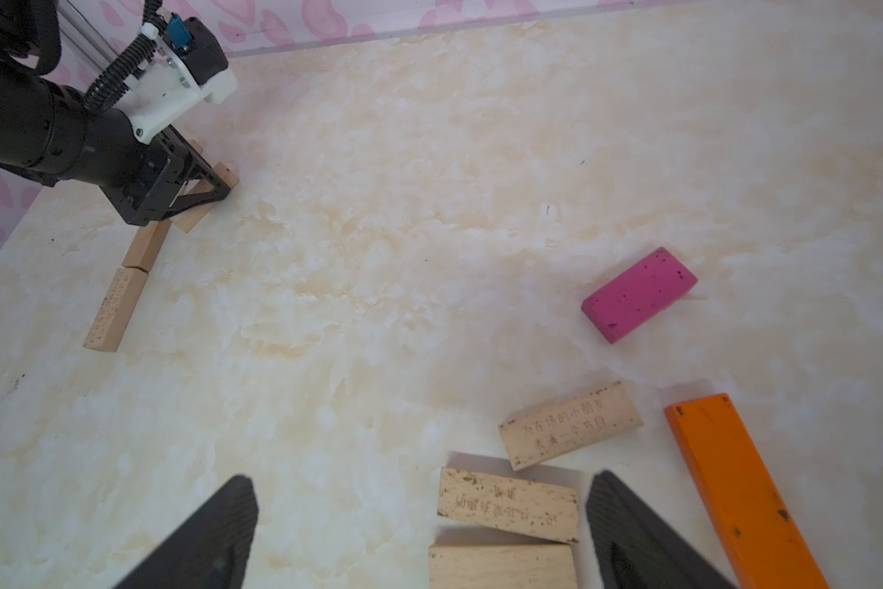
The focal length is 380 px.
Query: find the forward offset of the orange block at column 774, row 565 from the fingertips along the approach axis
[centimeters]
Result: 3.7 cm
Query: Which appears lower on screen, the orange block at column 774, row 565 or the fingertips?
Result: the orange block at column 774, row 565
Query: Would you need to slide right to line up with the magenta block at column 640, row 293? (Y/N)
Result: Y
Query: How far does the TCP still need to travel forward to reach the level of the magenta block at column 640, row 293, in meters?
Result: 0.144 m
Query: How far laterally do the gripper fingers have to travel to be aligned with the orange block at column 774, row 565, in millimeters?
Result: 162 mm right
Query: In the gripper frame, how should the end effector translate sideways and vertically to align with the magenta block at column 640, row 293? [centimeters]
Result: 13.8 cm right; 2.2 cm down
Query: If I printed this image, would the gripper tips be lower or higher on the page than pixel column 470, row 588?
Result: higher
